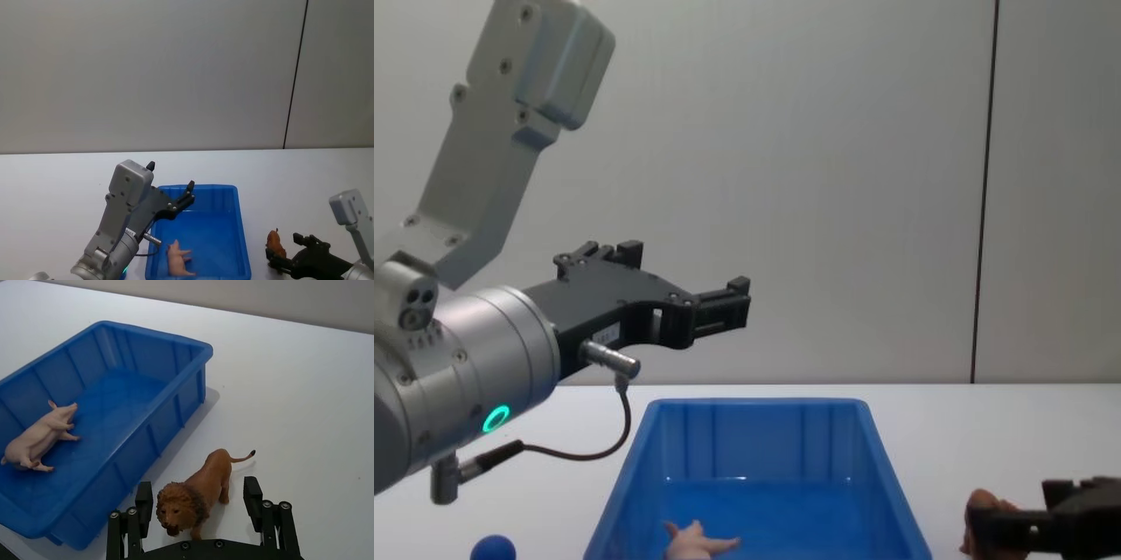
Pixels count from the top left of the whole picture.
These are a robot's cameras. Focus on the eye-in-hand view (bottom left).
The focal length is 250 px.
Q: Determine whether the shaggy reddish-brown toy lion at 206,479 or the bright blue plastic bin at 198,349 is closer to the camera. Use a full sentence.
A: Between the shaggy reddish-brown toy lion at 206,479 and the bright blue plastic bin at 198,349, the one that comes first in depth is the shaggy reddish-brown toy lion.
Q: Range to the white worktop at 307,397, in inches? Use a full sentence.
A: The estimated depth of the white worktop at 307,397 from the camera is 12.4 in.
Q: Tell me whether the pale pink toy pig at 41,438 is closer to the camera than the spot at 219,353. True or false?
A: true
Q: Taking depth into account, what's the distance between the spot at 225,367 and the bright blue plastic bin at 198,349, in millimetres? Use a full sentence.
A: The distance separating the spot at 225,367 and the bright blue plastic bin at 198,349 is roughly 100 mm.
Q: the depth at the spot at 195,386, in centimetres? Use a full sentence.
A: From the lens, the spot at 195,386 is about 28.7 cm away.
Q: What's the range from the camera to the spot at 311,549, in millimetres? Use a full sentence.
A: Measured from the camera, the spot at 311,549 is 195 mm away.
